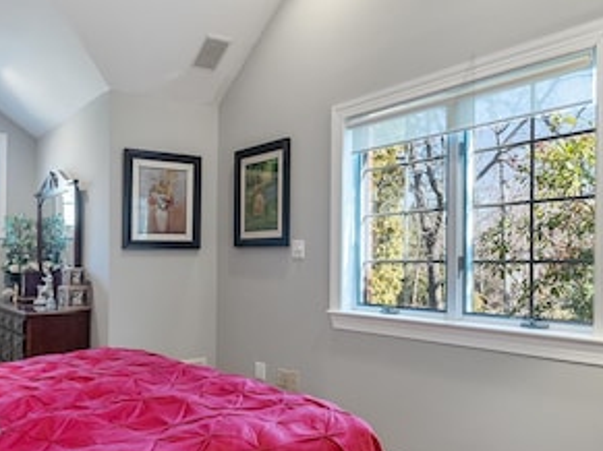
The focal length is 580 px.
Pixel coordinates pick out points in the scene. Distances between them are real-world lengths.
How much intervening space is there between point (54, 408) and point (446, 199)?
2.11 meters

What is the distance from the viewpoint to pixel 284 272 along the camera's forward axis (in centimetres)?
383

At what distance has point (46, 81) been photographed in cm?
436

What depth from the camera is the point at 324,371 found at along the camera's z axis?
3540 mm

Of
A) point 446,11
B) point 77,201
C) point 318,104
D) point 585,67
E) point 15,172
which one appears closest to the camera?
point 585,67

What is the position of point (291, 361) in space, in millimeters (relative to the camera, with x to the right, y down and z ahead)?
(-82, 893, 3748)

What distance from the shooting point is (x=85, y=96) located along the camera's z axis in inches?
167

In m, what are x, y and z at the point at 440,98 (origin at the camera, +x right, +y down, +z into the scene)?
(0.68, -0.63, 3.03)

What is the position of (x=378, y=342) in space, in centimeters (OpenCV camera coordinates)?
(41, 66, 324)

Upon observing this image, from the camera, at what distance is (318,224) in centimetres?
362

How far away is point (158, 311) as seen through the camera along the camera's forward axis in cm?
413

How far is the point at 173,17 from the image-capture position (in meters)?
3.78

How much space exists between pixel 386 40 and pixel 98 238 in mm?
2363

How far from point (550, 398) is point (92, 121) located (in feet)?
11.5

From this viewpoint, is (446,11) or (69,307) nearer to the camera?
(446,11)

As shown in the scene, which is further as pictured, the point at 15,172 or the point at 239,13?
the point at 15,172

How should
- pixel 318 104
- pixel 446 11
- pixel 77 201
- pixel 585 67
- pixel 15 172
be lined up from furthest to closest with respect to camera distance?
pixel 15 172 → pixel 77 201 → pixel 318 104 → pixel 446 11 → pixel 585 67

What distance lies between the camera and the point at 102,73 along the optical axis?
12.7 feet

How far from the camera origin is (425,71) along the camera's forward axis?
3.09 metres

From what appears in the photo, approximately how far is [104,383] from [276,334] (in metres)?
1.81

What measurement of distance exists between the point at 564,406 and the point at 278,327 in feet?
6.08

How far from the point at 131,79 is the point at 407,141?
1.99 meters
